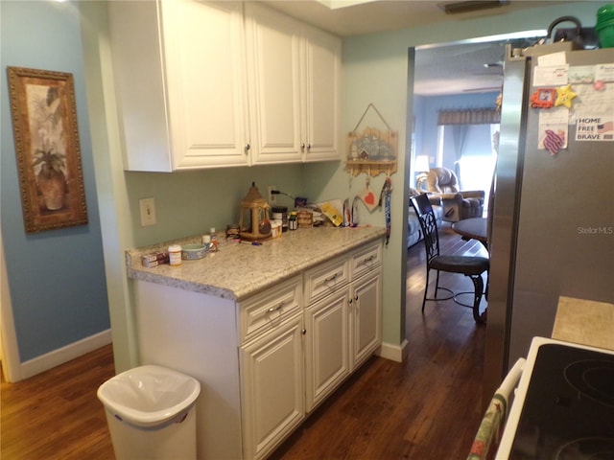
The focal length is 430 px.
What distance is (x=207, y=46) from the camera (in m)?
1.84

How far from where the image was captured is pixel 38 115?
264cm

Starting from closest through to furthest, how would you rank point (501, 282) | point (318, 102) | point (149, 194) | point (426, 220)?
point (501, 282) < point (149, 194) < point (318, 102) < point (426, 220)

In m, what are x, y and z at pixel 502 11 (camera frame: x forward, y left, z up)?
(2.18, -0.99, 1.10)

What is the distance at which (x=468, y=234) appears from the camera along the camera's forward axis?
3359 mm

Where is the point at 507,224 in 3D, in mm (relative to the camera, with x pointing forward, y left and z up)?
(1618, -754, 20)

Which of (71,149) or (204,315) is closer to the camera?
(204,315)

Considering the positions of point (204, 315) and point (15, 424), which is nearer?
point (204, 315)

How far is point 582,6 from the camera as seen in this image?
6.67 feet

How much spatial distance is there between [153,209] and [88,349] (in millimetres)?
1577

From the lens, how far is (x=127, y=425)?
62.4 inches

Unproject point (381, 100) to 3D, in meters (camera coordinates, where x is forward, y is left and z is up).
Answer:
(2.68, -0.46, 0.81)

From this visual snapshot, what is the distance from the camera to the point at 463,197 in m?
7.69

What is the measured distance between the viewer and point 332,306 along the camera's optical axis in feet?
7.48

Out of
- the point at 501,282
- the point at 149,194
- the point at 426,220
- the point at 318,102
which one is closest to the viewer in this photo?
the point at 501,282

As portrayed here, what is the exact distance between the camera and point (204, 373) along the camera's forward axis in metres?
1.79

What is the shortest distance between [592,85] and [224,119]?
1.41 m

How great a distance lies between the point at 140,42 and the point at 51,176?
1.45 m

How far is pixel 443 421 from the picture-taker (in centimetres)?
229

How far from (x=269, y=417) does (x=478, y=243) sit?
5.22m

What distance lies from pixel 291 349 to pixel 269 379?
18 cm

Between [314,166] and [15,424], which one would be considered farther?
[314,166]

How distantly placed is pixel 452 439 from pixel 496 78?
569cm
